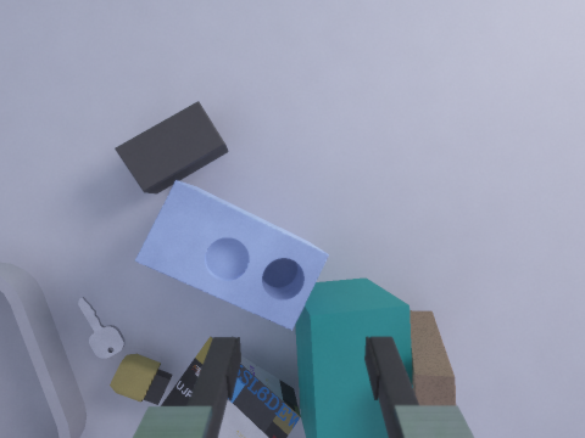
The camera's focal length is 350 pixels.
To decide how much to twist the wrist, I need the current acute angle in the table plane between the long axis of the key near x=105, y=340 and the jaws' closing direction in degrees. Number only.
64
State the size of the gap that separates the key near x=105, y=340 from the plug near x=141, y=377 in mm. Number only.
5
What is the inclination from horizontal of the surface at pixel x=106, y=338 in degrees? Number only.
0
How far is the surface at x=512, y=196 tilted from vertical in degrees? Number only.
90
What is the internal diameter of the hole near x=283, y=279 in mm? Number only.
24
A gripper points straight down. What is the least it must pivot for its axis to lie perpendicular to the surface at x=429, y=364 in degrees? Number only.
90
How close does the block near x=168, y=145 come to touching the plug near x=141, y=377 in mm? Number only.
115
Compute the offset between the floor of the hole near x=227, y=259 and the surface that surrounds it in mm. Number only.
6
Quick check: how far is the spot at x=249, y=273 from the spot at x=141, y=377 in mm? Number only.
121
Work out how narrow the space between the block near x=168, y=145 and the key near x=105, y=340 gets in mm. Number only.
88
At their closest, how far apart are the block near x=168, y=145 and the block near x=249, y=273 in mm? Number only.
9
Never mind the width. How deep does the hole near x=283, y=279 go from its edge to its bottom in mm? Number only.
30
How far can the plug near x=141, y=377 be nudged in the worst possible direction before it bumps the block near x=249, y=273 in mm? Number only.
78
